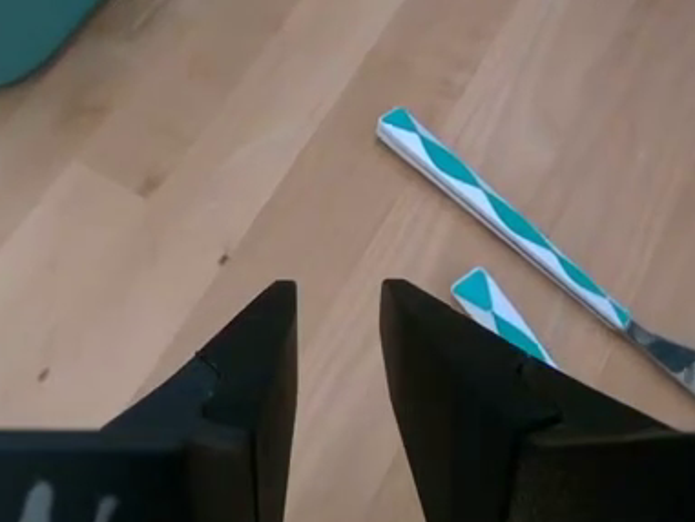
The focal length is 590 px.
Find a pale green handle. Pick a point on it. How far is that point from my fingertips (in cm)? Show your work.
Where the fingertips would meet: pixel (334, 314), depth ≈ 11.0 cm
Pale green handle: pixel (407, 137), depth ≈ 24.3 cm
Ahead = object depth - fingertip depth = 24.3 - 11.0 = 13.3 cm
Right of the fingertips ≈ 4.2 cm
Down from the fingertips ≈ -4.9 cm
Distance = √(ahead² + right² + down²) = √(13.3² + 4.2² + (-4.9)²) = 14.8 cm
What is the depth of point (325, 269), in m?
0.236
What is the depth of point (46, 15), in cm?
28.2
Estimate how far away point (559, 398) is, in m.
0.063
